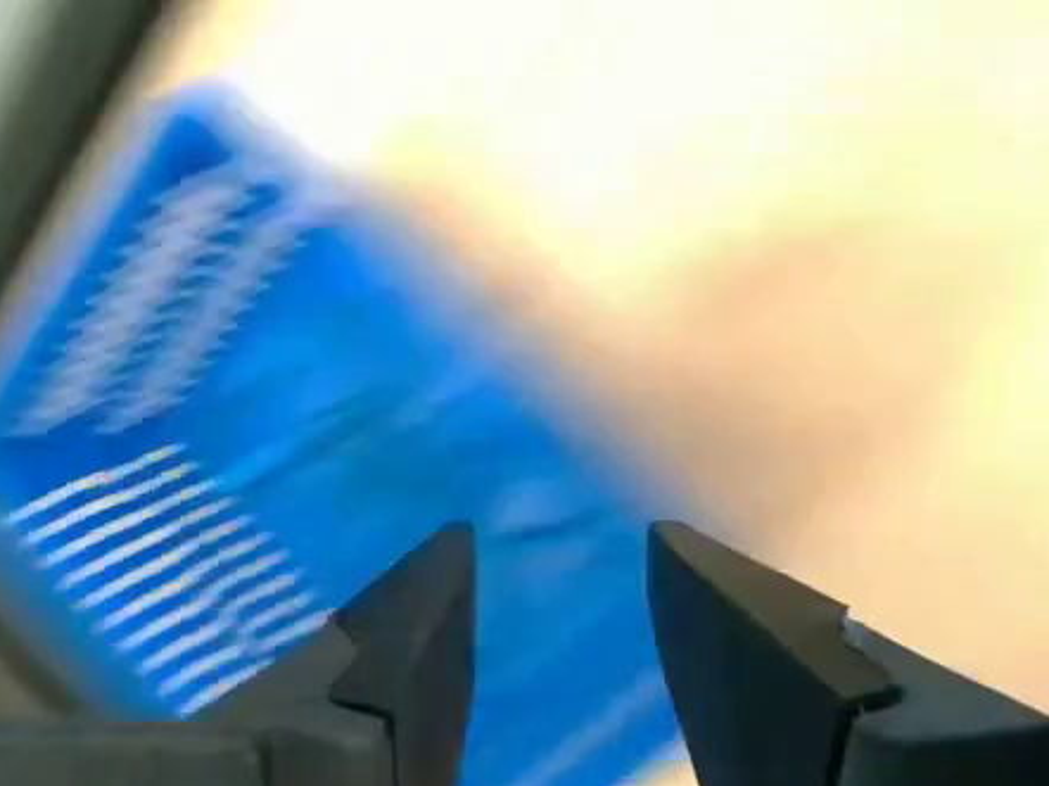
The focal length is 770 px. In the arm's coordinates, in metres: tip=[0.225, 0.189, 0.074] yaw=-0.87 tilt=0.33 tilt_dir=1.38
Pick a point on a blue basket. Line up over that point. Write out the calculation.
Blue basket: at (233, 414)
Where the gripper would land: (604, 483)
Gap right in the picture ~ -0.101 m
Gap up in the picture ~ 0.016 m
Picture right, in the arm's axes = (cos(yaw), sin(yaw)) = (cos(-0.87), sin(-0.87)) = (0.645, -0.764)
Picture up, in the arm's axes = (-sin(yaw), cos(yaw)) = (0.764, 0.645)
Move = gap right * picture right + gap up * picture up = -0.101 * (0.645, -0.764) + 0.016 * (0.764, 0.645) = (-0.053, 0.087) m
Goal = tip + move = (0.225, 0.189) + (-0.053, 0.087) = (0.172, 0.276) m
Length of the move = sqrt((-0.053)**2 + 0.087**2) = 0.102 m
Lined up before moving (within 0.02 m)? 0.102 >= 0.02, so no
